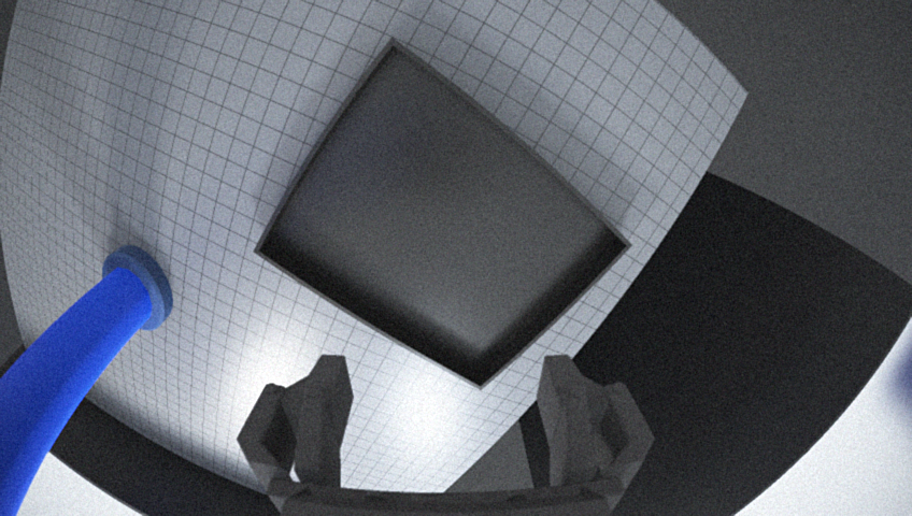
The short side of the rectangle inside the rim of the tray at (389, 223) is 17.5cm.
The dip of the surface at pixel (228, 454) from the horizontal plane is 0 degrees.
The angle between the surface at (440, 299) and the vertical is 90 degrees.
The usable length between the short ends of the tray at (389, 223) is 22.0cm.
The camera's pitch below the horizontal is 64 degrees.
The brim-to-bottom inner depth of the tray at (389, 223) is 2.1cm.
